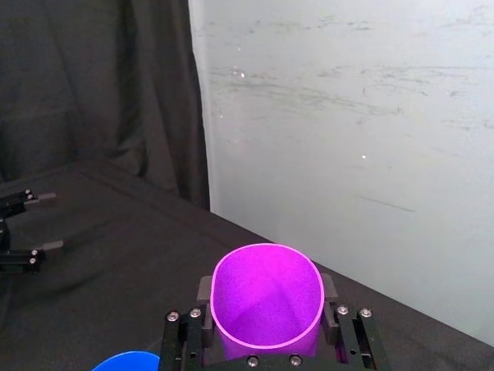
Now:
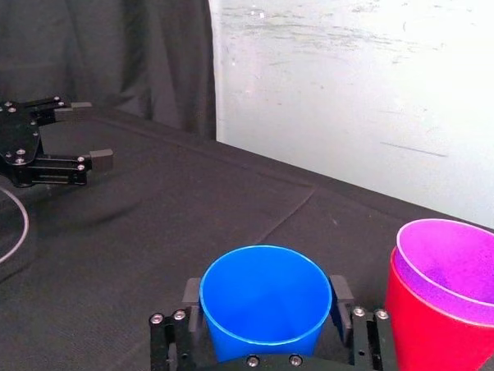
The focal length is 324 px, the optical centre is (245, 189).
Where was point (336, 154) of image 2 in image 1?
[314, 203]
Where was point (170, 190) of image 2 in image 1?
[132, 257]
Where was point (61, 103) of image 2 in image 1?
[30, 196]
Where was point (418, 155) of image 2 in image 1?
[388, 209]
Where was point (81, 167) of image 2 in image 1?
[33, 260]
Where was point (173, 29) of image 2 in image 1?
[164, 88]
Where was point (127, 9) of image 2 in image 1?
[121, 75]
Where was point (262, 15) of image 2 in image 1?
[242, 75]
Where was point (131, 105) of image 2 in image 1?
[127, 156]
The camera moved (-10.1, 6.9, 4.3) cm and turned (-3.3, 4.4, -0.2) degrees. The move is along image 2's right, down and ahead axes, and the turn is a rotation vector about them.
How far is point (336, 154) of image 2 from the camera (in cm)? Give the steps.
Match in image 1: (314, 203)
Lens distortion: small
Without the rotation = (314, 203) rotated by (3.3, -4.4, 0.2) degrees = (288, 184)
Disparity in x = 288 - 336 = -48 px
Pixels from centre = 288 - 245 = 43 px
Depth = (focal length * move right - pixels from centre * move ahead) / disparity = (324 * (-10.1) - 43 * 4.3) / (-48) = (-3272.4 - 184.9) / (-48) = -3457.3 / (-48) = 72.0 cm
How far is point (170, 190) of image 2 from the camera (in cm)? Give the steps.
Match in image 1: (132, 257)
Lens distortion: small
Without the rotation = (132, 257) rotated by (3.3, -4.4, 0.2) degrees = (104, 239)
Disparity in x = 104 - 170 = -66 px
Pixels from centre = 104 - 245 = -141 px
Depth = (focal length * move right - pixels from centre * move ahead) / disparity = (324 * (-10.1) - (-141) * 4.3) / (-66) = (-3272.4 - (-606.3)) / (-66) = -2666.1 / (-66) = 40.4 cm
